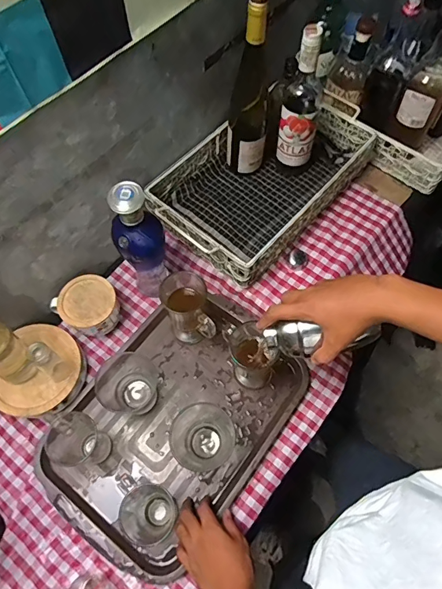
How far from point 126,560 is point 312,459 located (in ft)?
2.711

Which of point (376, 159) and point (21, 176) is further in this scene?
point (376, 159)

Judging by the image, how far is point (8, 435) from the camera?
68.4cm

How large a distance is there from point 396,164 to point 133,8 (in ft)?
1.862

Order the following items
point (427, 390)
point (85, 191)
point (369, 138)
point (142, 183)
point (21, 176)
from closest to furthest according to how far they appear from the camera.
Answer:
point (21, 176) → point (85, 191) → point (142, 183) → point (369, 138) → point (427, 390)

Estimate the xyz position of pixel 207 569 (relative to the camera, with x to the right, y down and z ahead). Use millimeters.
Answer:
(-17, 352, 530)

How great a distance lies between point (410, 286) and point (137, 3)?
48.4 cm

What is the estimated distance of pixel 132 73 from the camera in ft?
1.945

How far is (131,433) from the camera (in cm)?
69.0

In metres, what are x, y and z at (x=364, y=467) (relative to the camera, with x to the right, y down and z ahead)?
(0.439, 0.528, 1.263)

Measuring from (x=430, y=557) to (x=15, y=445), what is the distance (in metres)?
0.613

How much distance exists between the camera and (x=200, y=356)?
2.449 ft

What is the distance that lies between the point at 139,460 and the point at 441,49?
0.873 metres

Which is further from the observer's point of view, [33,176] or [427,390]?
[427,390]

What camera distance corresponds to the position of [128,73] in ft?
1.928

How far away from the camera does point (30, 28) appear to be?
44.3 centimetres

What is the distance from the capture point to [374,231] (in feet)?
2.601

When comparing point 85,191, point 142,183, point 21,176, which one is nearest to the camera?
point 21,176

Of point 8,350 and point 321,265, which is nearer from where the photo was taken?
point 8,350

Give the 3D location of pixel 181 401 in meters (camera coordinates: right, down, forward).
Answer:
(-0.067, 0.183, 0.710)

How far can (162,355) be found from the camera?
74.5cm

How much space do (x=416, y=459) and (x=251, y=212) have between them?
97.1 cm

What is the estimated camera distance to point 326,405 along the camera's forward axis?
702mm
